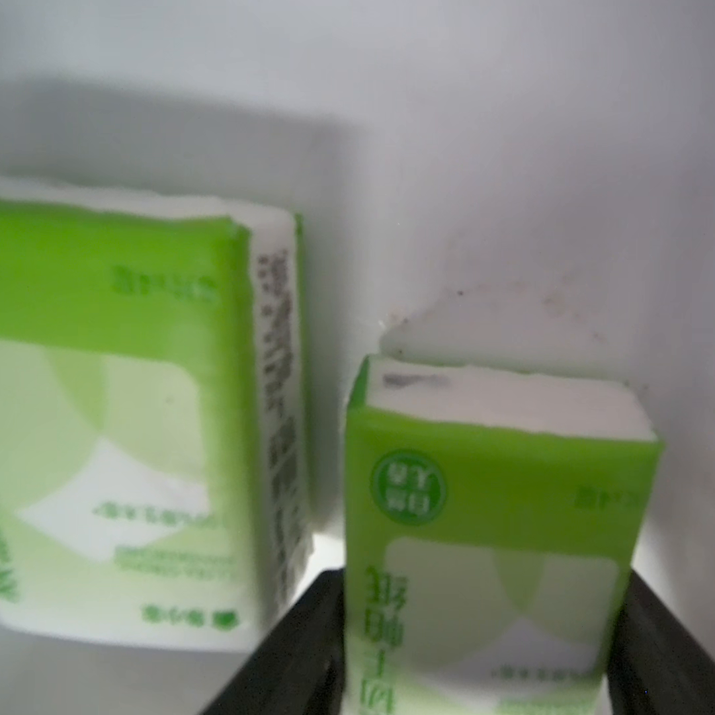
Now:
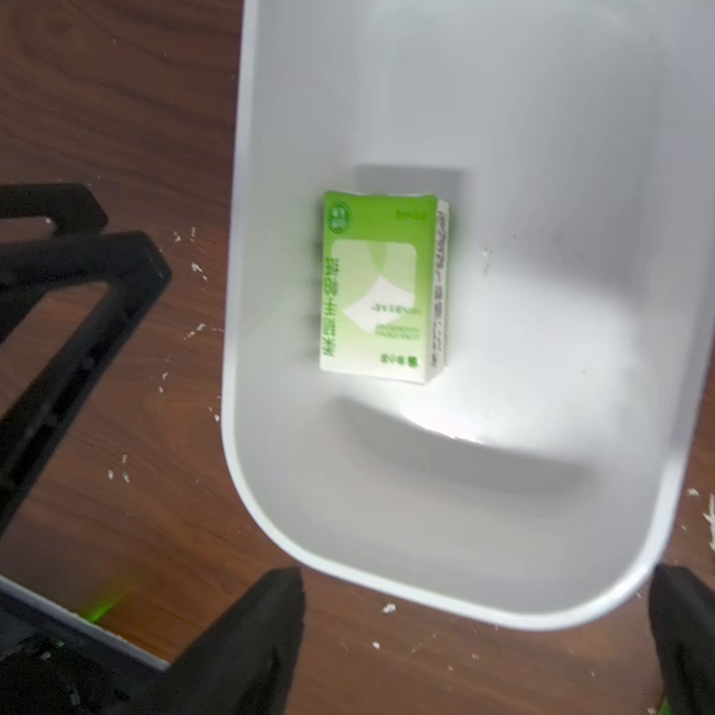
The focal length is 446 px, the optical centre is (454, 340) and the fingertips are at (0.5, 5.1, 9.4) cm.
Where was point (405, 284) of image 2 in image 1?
[176, 461]
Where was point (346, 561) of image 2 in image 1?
out of view
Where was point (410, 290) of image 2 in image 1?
[193, 473]
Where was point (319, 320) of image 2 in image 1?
out of view
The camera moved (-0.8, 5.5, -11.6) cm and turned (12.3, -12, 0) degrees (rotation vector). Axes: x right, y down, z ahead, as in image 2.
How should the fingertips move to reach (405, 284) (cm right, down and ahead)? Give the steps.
Match in image 1: (176, 461)
Lens distortion: small
Corrected for the turn = (176, 461) rotated by (-12.3, 12, 0) degrees = (276, 553)
Shift in y = 553 - 284 = 269 px
Pixels from centre = 553 - 340 = 213 px
Depth = (focal length × move down - pixels from centre × move ahead) / shift = (446 × 5.5 - 213 × (-11.6)) / 269 = (2453 - (-2470.8)) / 269 = 4923.8 / 269 = 18.3 cm
Right of the camera = (x - centre x) × depth / focal length = (405 - 454) × 18.3 / 446 = -2.0 cm
Down from the camera = (y - centre y) × depth / focal length = (284 - 340) × 18.3 / 446 = -2.3 cm
Offset = (right, down, depth) - fingertips = (-2.0, -2.3, 18.3) - (0.5, 5.1, 9.4) = (-2.5, -7.4, 8.9) cm
If I closed now, would that point be between the fingertips? no
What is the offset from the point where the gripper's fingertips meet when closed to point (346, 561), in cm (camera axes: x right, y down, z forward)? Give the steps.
Match in image 1: out of view, so can't triangulate
Depth ≈ 16.7 cm
Right of the camera ≈ -4.1 cm
Down from the camera ≈ 7.7 cm
Offset = (right, down, depth) - fingertips = (-4.1, 7.7, 16.7) - (0.5, 5.1, 9.4) = (-4.6, 2.6, 7.3) cm
If I closed now, would that point be between the fingertips? no
